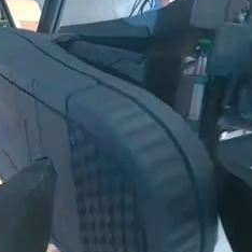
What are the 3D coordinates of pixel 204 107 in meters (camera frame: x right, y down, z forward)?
(0.038, -0.009, 0.178)

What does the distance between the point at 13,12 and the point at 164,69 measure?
49.2cm

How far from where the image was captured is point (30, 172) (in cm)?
8.7

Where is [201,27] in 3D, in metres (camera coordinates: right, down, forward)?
(0.038, -0.050, 0.181)

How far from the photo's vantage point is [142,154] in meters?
0.097

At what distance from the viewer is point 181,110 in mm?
177

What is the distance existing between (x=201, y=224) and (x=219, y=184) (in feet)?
0.041

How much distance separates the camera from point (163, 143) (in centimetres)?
10.0

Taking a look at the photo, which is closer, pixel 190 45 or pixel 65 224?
pixel 65 224

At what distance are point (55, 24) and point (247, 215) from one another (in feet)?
1.331

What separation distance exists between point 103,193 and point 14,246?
41 mm

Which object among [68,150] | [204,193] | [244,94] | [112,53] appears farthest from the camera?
[112,53]

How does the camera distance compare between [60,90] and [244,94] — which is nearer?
[60,90]

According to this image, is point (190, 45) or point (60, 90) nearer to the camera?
point (60, 90)

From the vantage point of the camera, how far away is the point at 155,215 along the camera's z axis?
99mm

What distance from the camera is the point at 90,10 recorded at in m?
1.922

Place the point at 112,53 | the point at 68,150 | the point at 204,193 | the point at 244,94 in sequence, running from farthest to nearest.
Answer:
the point at 112,53
the point at 244,94
the point at 68,150
the point at 204,193

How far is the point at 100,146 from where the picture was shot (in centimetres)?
10.6

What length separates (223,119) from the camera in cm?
17.8

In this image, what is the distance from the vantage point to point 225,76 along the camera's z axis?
174mm

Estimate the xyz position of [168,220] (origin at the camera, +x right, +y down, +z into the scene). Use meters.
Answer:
(0.011, 0.026, 0.098)
